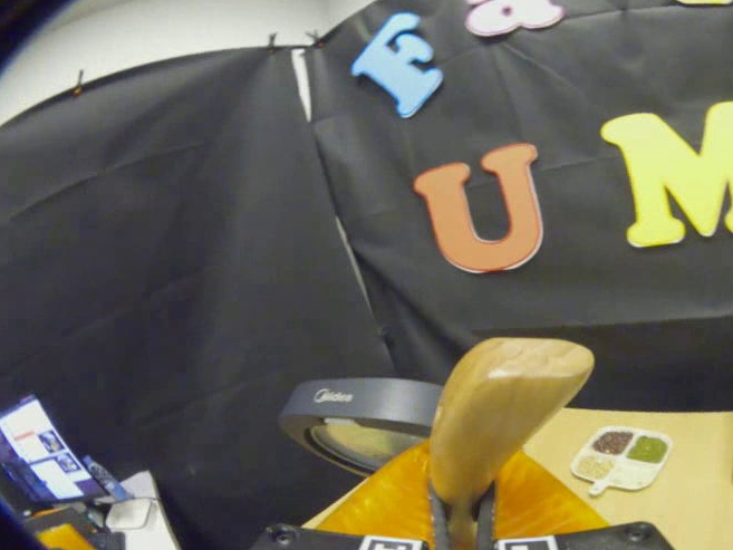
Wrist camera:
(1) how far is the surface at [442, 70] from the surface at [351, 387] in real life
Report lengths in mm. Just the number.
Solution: 843
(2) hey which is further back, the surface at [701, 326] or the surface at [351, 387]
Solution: surface at [701, 326]
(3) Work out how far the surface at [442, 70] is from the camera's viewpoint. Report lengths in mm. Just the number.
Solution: 745
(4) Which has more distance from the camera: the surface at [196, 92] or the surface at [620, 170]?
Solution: surface at [196, 92]
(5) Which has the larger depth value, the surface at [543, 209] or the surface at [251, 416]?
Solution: surface at [251, 416]
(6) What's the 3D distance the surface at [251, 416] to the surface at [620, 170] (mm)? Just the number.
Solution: 1300
